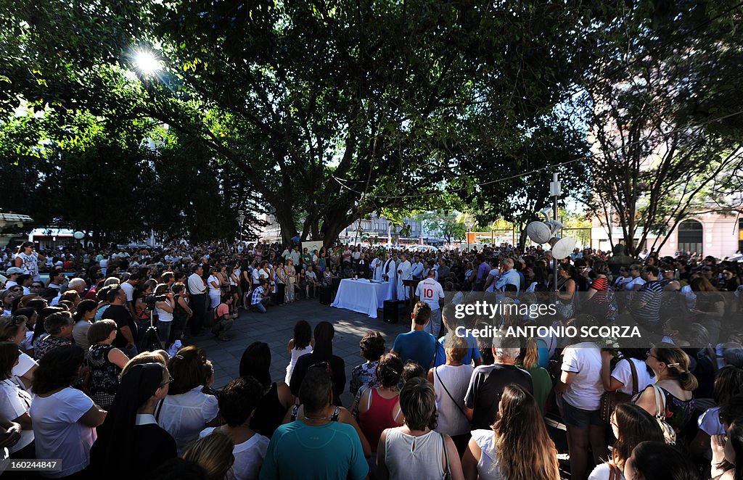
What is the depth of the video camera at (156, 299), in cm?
569.5
